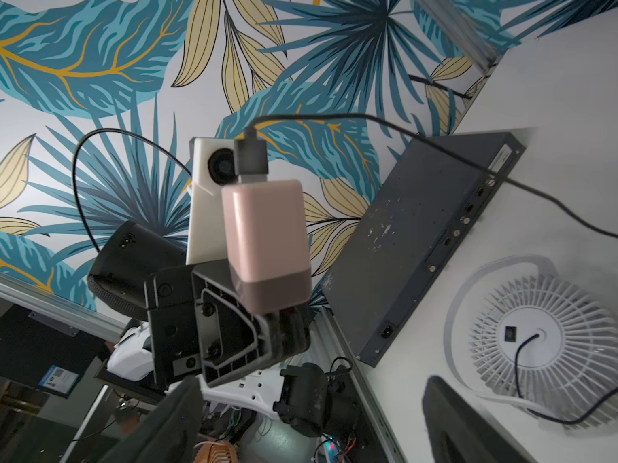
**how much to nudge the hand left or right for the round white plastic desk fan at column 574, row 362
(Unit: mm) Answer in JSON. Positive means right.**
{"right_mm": 223}

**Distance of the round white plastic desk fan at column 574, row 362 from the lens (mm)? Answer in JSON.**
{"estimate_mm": 231}

